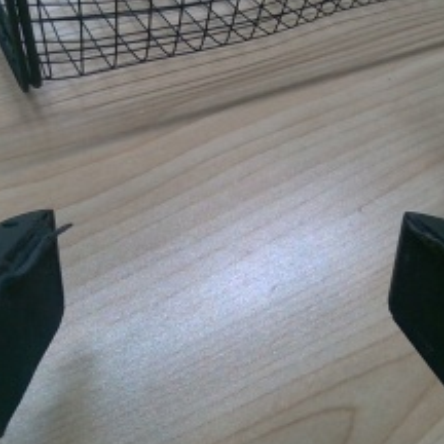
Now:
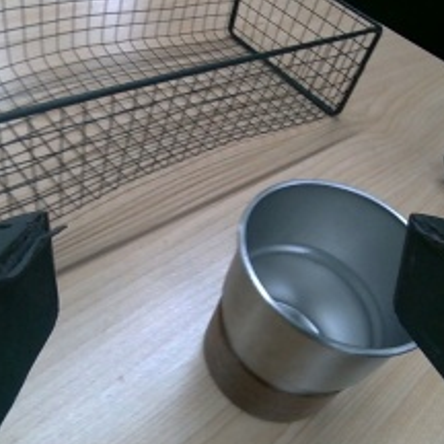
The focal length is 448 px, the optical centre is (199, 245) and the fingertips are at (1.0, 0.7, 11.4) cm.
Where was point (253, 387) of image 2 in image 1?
out of view
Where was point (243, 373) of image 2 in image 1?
out of view
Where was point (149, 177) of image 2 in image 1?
[360, 12]
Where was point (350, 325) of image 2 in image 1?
out of view
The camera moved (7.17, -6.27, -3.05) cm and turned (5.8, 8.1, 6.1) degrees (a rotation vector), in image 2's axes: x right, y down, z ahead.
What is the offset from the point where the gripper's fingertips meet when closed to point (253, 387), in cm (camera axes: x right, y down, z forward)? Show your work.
Same point in image 1: out of view, so can't triangulate
Depth by eye ≈ 18.6 cm
Right of the camera = (x − centre x) × depth ÷ focal length = (253 − 199) × 18.6 ÷ 448 = 2.2 cm
Down from the camera = (y − centre y) × depth ÷ focal length = (387 − 245) × 18.6 ÷ 448 = 5.9 cm
Offset = (right, down, depth) − fingertips = (2.2, 5.9, 18.6) − (1.0, 0.7, 11.4) = (1.2, 5.2, 7.2) cm
Between the fingers? no
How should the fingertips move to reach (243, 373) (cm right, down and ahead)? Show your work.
Same point in image 1: out of view, so can't triangulate
Depth by eye ≈ 18.4 cm
Right of the camera = (x − centre x) × depth ÷ focal length = (243 − 199) × 18.4 ÷ 448 = 1.8 cm
Down from the camera = (y − centre y) × depth ÷ focal length = (373 − 245) × 18.4 ÷ 448 = 5.3 cm
Offset = (right, down, depth) − fingertips = (1.8, 5.3, 18.4) − (1.0, 0.7, 11.4) = (0.8, 4.6, 7.0) cm
Between the fingers? no
